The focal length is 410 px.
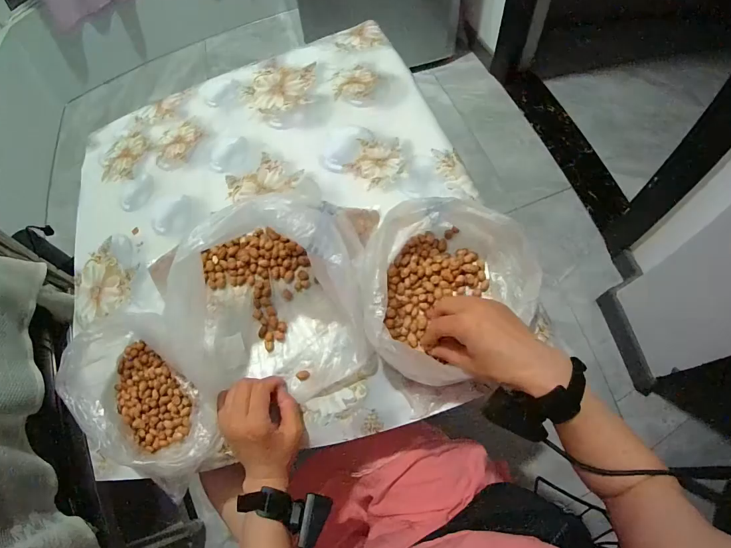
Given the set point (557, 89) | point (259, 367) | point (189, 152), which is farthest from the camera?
point (557, 89)

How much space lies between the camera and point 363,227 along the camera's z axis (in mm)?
491

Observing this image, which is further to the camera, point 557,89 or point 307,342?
point 557,89

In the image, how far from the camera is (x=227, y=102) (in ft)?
1.980

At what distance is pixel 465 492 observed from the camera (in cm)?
48.5

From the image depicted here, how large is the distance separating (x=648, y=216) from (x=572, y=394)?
79.5cm

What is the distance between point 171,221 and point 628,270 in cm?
105.0

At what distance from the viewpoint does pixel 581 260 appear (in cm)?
100.3

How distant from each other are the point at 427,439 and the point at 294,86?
573mm

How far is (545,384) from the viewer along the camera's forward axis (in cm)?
32.2

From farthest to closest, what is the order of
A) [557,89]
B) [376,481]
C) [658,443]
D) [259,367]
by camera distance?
[557,89] → [658,443] → [376,481] → [259,367]

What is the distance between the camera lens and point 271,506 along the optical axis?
1.214 ft

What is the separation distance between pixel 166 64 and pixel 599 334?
180.4 cm

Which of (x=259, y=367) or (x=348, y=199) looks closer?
(x=259, y=367)

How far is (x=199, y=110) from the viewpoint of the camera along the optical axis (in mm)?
602

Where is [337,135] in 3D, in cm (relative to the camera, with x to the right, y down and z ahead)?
(-4.2, -19.7, 55.9)

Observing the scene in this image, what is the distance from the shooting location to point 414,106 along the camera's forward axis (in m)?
0.565

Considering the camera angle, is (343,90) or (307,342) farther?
(343,90)

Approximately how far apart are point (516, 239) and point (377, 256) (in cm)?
15.4

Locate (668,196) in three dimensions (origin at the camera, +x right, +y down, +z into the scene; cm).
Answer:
(72.9, -16.3, 76.6)

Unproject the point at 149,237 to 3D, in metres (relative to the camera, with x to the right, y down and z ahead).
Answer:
(-0.312, -0.044, 0.527)

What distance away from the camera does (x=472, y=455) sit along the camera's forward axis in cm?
53.1

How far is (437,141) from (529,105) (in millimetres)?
901
